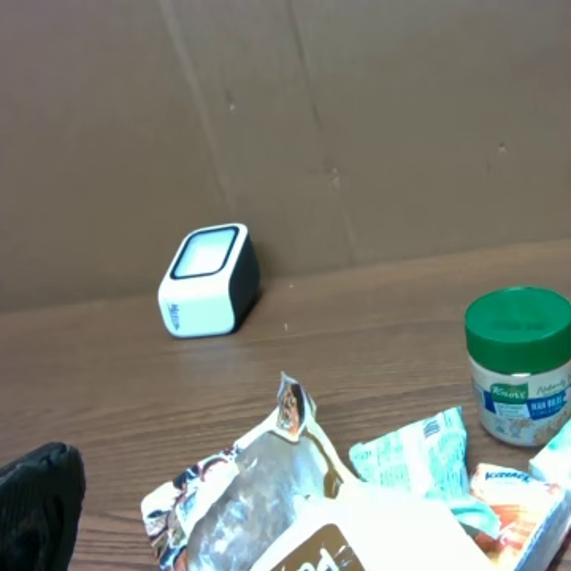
1. Relative to my fingertips, how far to the side is the green cap seen at column 519, row 319? Reply in plain English.
Best guess: 0.104 metres right.
2. What do the fingertips have to move, sideways, up/down and forward/back, to reach the snack bag seen at column 527, row 500? Reply in plain English.
0.092 metres right, 0.140 metres down and 0.122 metres forward from the fingertips.
3. How far must you still advance to be level with the green cap seen at column 519, row 319? Reply in plain English.
0.207 metres more.
